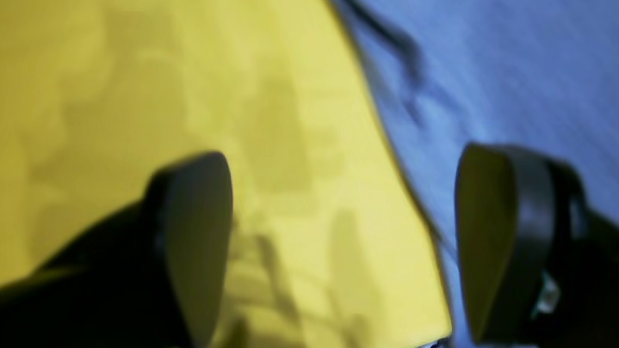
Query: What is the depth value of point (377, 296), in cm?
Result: About 29.2 cm
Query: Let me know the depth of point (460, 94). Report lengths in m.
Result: About 0.306 m
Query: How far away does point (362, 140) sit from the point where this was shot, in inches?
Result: About 12.3 in
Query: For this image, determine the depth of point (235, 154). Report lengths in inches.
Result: About 12.6 in
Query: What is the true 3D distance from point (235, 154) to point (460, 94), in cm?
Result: About 15.4 cm
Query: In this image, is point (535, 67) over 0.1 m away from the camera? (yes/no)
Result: Yes
